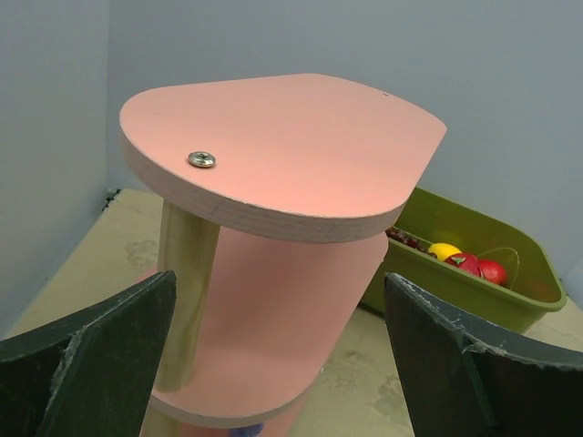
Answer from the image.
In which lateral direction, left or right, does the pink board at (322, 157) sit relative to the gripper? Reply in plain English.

Hmm, right.

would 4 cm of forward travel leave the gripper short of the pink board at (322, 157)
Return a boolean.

true

